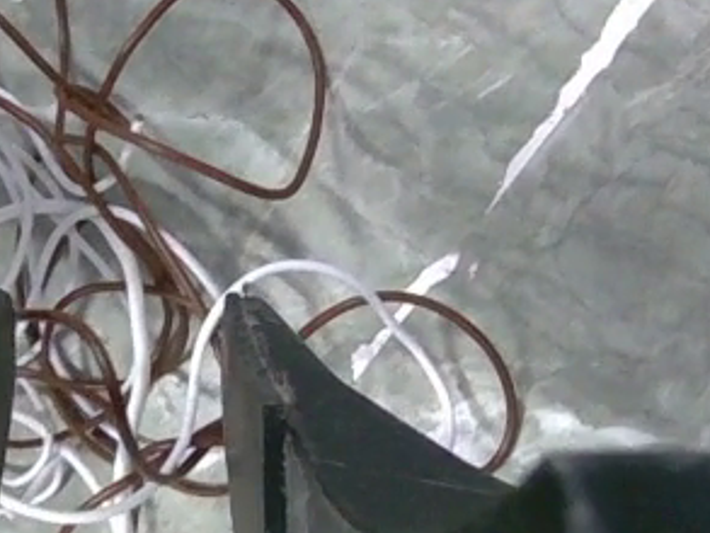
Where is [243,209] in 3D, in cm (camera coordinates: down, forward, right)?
(-1.1, 20.7, -2.3)

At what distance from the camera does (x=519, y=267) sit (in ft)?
0.624

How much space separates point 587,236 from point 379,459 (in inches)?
4.20

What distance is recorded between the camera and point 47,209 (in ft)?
0.727

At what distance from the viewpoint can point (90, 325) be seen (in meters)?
0.222

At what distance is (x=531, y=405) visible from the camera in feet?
0.632

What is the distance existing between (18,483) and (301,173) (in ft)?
0.312

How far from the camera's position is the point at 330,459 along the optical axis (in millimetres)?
86

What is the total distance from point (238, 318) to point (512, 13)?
8.3 cm

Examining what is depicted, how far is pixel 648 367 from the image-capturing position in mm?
185

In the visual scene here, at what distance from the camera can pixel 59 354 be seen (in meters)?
0.225

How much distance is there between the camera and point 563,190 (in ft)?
0.611

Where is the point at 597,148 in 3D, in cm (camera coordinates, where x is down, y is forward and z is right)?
(-2.0, 18.3, 3.9)

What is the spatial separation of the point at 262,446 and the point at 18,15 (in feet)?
0.515

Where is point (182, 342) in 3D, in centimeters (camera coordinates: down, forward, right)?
(1.6, 21.5, -3.6)

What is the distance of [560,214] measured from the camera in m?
0.187
